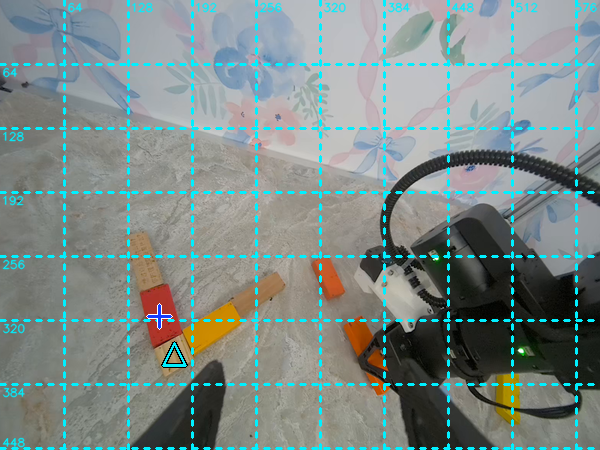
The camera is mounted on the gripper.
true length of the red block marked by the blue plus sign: 5.9 cm.
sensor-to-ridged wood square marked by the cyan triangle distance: 27.1 cm.
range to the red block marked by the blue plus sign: 28.5 cm.
